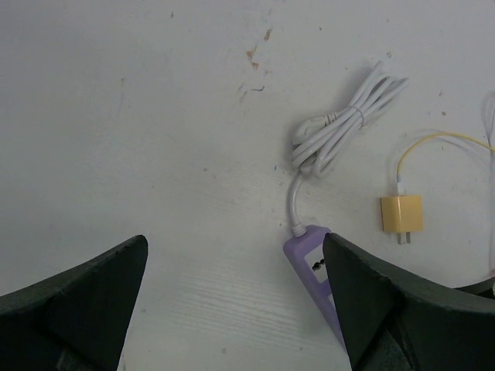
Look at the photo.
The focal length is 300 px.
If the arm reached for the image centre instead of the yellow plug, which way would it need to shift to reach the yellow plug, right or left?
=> right
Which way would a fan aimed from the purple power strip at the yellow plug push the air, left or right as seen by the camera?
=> right
